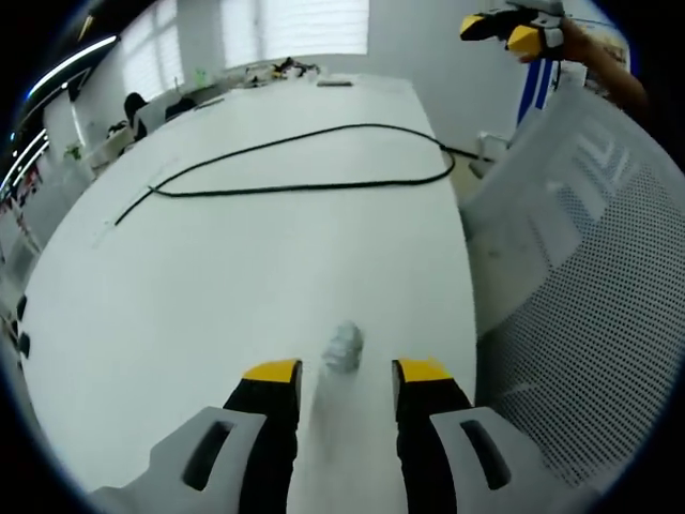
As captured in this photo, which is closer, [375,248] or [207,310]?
[207,310]

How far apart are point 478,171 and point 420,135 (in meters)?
0.94

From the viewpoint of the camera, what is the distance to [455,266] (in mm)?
206

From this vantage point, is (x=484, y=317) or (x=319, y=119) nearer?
(x=484, y=317)

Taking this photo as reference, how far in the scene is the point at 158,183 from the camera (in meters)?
0.31

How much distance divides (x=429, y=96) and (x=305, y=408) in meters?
2.44

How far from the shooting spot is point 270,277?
193mm

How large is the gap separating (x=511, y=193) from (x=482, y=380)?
19.1 centimetres

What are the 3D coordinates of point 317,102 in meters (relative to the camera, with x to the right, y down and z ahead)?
(-0.090, -0.504, 0.600)

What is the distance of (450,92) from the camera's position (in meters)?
1.59

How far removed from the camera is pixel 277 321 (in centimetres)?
16.9

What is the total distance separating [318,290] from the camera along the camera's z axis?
7.37 inches

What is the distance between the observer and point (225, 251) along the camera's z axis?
8.32 inches

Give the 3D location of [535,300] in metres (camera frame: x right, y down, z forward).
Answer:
(0.162, 0.035, 0.141)

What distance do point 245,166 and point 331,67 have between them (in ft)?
6.82

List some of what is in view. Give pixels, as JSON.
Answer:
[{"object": "small grey cable gland", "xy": [343, 347]}, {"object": "mesh chair", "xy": [578, 278]}, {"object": "black cable", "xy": [301, 161]}]

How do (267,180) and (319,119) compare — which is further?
(319,119)

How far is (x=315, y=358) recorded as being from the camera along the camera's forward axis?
15.2cm
